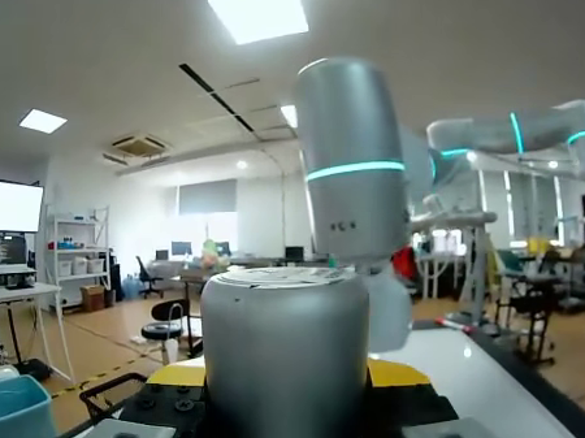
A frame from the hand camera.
depth from camera for the spot at pixel (95,260) -> about 3.8 metres
Which is closer: the spot at pixel (313,135), the spot at pixel (194,143)? -> the spot at pixel (313,135)
I'm wondering how far the spot at pixel (313,135) is from the spot at pixel (443,92). -> about 3.2 metres
i need the depth for the spot at pixel (79,255) -> about 3.7 metres
For the log: distance between the spot at pixel (131,328) and the spot at pixel (95,260)? -> about 1.8 metres
How far away from the viewer does the spot at pixel (443,92) sit? -> about 2.5 metres
